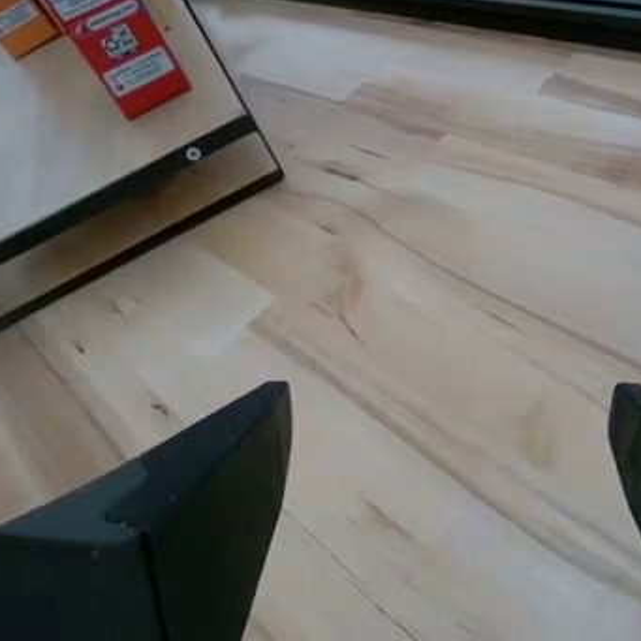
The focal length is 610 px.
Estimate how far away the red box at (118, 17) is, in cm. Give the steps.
True size ≈ 4.3 cm
Edges: (78, 46), (141, 2)
Size in pixels = √((141 − 78)² + (46 − 2)²) = 77 px
Distance from the camera = focal length × true size / size in pixels = 610 × 4.3 / 77 = 34.1 cm
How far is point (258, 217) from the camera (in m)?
0.351
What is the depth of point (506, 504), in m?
0.206
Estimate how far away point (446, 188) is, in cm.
31.8
